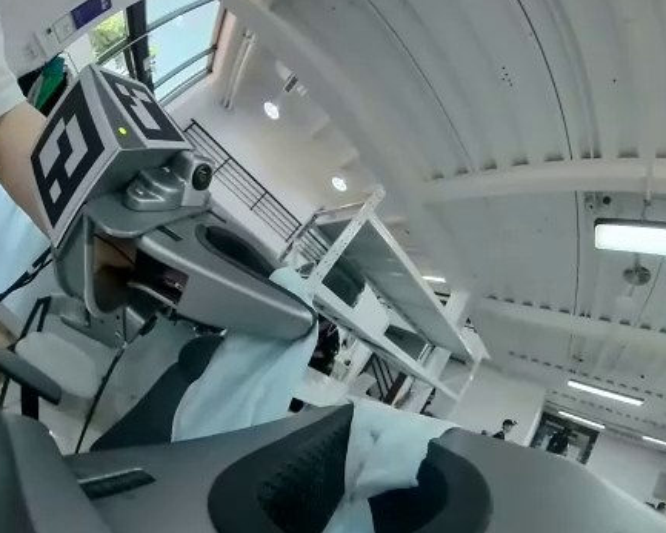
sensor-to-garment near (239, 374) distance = 0.14 m
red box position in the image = red box not found
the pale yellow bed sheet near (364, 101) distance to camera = not in this picture
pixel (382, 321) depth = 4.35 m
